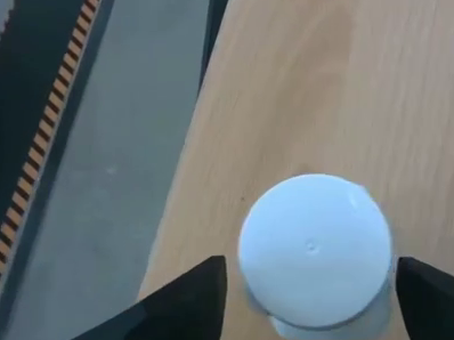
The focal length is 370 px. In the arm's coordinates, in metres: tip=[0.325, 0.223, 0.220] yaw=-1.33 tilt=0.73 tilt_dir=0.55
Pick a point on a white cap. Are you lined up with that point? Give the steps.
White cap: at (315, 243)
Going straight down, the gripper lands at: (313, 271)
Gap right in the picture ≈ 0.005 m
Gap up in the picture ≈ 0.004 m
Picture right, in the arm's axes = (cos(yaw), sin(yaw)) = (cos(-1.33), sin(-1.33)) = (0.238, -0.971)
Picture up, in the arm's axes = (-sin(yaw), cos(yaw)) = (0.971, 0.238)
Move = gap right * picture right + gap up * picture up = 0.005 * (0.238, -0.971) + 0.004 * (0.971, 0.238) = (0.005, -0.004) m
Target = tip + move = (0.325, 0.223) + (0.005, -0.004) = (0.330, 0.219) m
Distance to move = sqrt(0.005^2 + (-0.004)^2) = 0.006 m
Lined up (within 0.02 m)? 0.006 < 0.02, so yes
